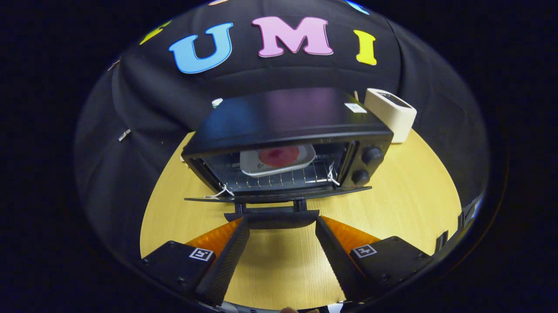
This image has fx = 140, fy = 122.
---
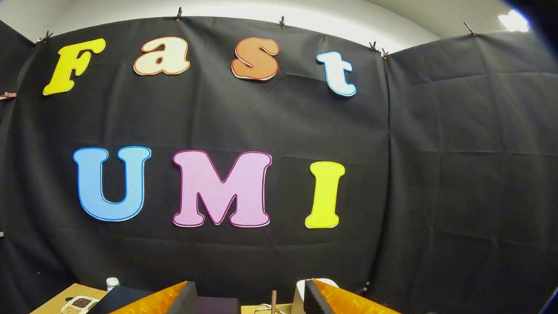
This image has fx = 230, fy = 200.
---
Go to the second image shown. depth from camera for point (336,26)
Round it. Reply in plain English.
About 104 centimeters.

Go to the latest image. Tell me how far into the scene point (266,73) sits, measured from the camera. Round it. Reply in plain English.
Estimated at 87 centimeters.

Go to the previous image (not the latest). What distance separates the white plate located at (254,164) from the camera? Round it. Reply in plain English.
Close to 27 centimeters.

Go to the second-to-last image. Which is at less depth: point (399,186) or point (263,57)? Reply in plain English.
The closer one is point (399,186).

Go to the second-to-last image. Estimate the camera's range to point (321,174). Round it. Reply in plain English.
The depth is 26 centimeters.

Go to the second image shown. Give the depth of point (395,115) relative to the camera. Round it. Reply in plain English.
It's about 102 centimeters away.

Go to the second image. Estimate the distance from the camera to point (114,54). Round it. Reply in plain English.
Its depth is about 72 centimeters.

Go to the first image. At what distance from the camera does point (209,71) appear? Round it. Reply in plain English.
47 centimeters or so.

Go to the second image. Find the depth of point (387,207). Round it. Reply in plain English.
Somewhere near 98 centimeters.

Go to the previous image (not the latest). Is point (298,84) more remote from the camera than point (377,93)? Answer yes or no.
yes

